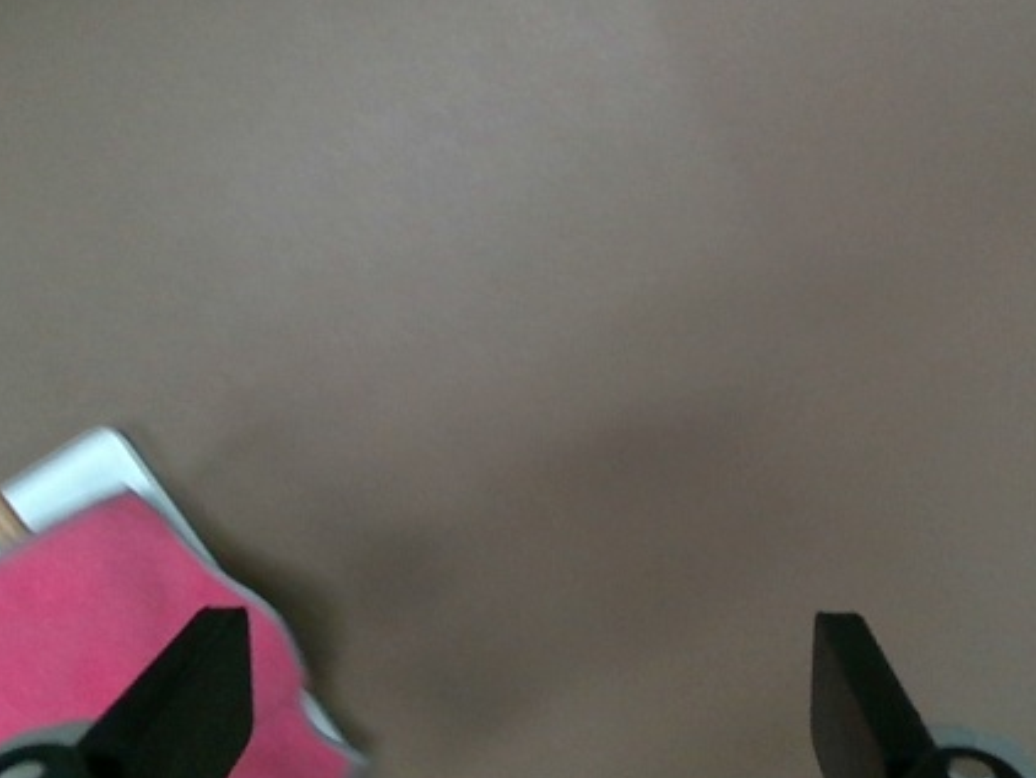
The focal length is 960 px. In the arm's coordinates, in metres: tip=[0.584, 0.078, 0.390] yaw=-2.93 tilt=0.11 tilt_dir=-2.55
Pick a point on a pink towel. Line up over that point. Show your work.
Pink towel: pixel (35, 641)
Going straight down, the gripper lands at: (510, 345)
Offset right in the picture ≈ -0.218 m
Offset up in the picture ≈ -0.113 m
Picture right, in the arm's axes = (cos(yaw), sin(yaw)) = (cos(-2.93), sin(-2.93)) = (-0.978, -0.210)
Picture up, in the arm's axes = (-sin(yaw), cos(yaw)) = (0.210, -0.978)
Move = offset right * picture right + offset up * picture up = -0.218 * (-0.978, -0.210) + (-0.113) * (0.210, -0.978) = (0.189, 0.156) m
Goal = tip + move = (0.584, 0.078) + (0.189, 0.156) = (0.773, 0.234) m
Distance to move = sqrt(0.189^2 + 0.156^2) = 0.245 m
Lined up to begin with (within 0.02 m)? 0.245 >= 0.02, so no
